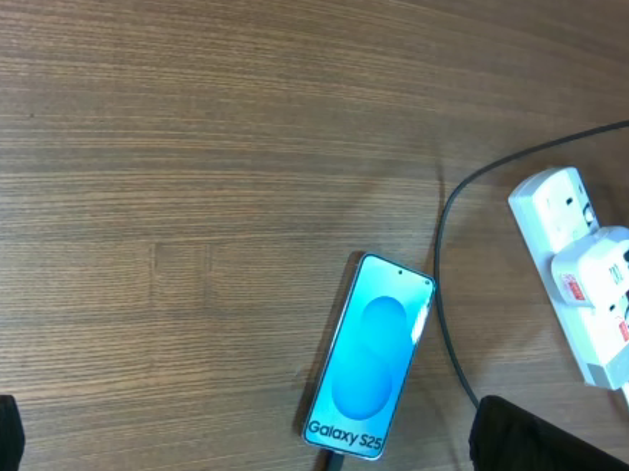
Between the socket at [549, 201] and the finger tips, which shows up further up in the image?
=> the socket at [549, 201]
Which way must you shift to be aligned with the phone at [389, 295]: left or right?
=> right
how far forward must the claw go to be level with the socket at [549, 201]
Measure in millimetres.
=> 286 mm
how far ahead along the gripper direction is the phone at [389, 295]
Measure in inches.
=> 9.1 in
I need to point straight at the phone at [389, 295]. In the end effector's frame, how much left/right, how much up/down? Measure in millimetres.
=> 104 mm to the right, 108 mm down
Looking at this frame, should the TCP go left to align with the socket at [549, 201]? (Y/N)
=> N
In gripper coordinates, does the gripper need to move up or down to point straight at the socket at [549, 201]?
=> down
